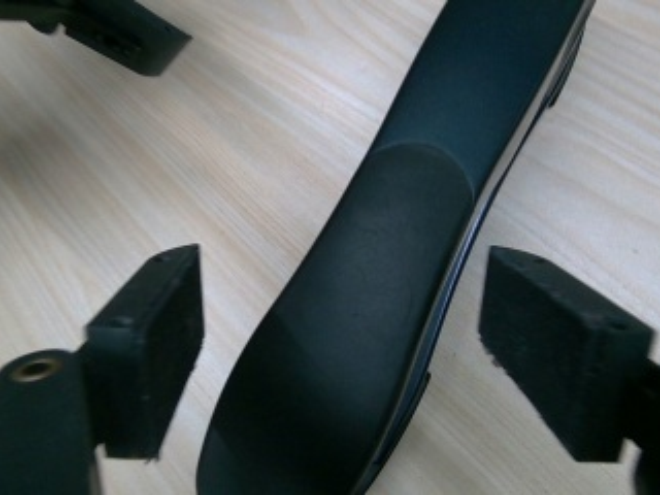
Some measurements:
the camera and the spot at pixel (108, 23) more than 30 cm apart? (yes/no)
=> No
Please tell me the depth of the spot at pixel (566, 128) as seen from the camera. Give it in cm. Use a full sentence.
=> The camera sees the spot at pixel (566, 128) at a depth of 20.1 cm.
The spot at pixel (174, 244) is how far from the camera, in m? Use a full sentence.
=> Along the camera's viewing axis, the spot at pixel (174, 244) is 0.212 m out.
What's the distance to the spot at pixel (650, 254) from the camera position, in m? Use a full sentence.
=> From the viewpoint of this photo, the spot at pixel (650, 254) is 0.181 m away.
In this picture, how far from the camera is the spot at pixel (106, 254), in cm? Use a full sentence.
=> Measured from the camera, the spot at pixel (106, 254) is 21.6 cm away.
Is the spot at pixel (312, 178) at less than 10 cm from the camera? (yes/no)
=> No
